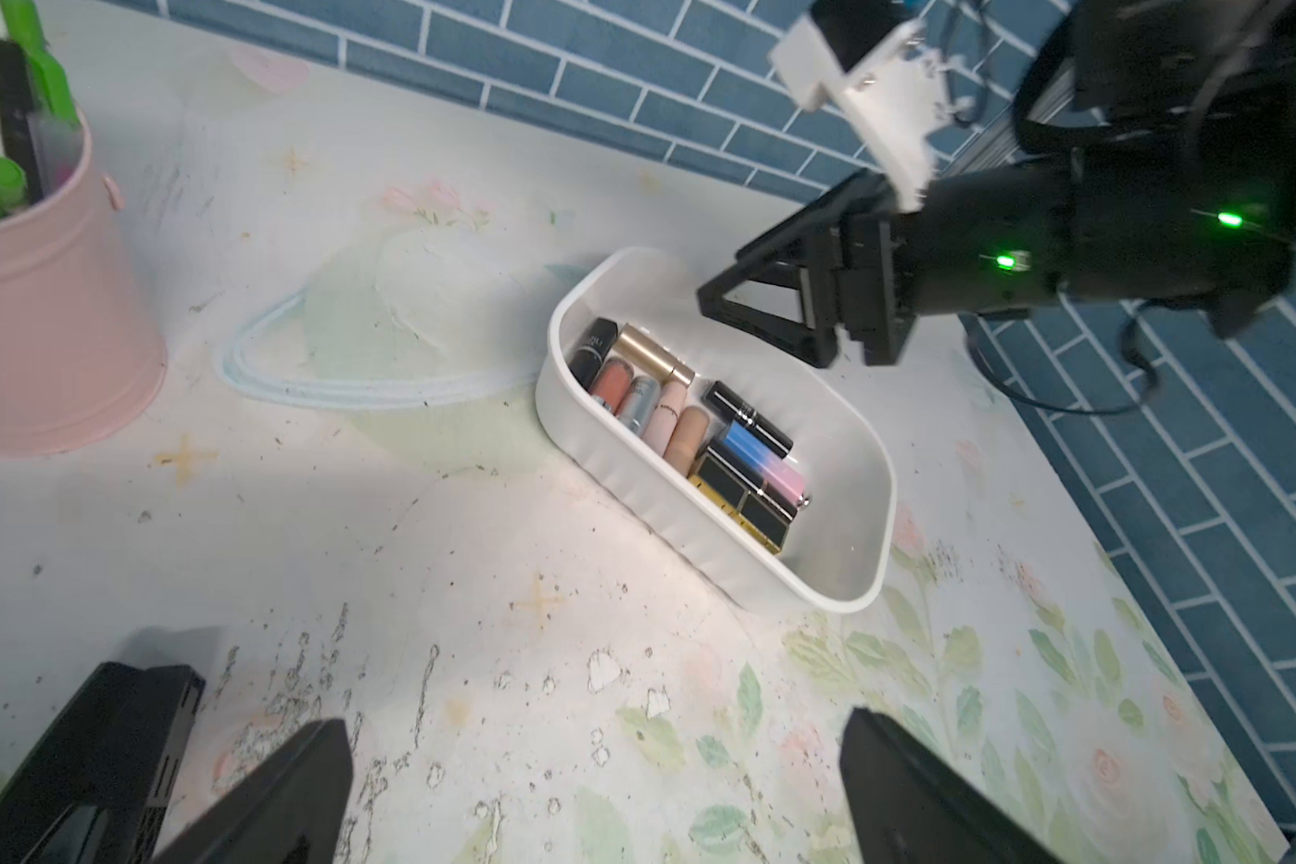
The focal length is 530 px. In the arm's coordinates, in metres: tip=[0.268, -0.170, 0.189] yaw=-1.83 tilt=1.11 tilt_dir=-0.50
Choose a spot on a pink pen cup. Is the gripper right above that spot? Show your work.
Pink pen cup: pixel (9, 310)
Spot straight below the gripper: (416, 774)
Offset right in the picture ~ -0.169 m
Offset up in the picture ~ 0.120 m
Picture right, in the arm's axes = (cos(yaw), sin(yaw)) = (cos(-1.83), sin(-1.83)) = (-0.256, -0.967)
Picture up, in the arm's axes = (-sin(yaw), cos(yaw)) = (0.967, -0.256)
Move = offset right * picture right + offset up * picture up = -0.169 * (-0.256, -0.967) + 0.120 * (0.967, -0.256) = (0.159, 0.133) m
Goal = tip + move = (0.268, -0.170) + (0.159, 0.133) = (0.427, -0.037) m
Length of the move = sqrt(0.159**2 + 0.133**2) = 0.207 m
Lined up (within 0.02 m)? 0.207 >= 0.02, so no
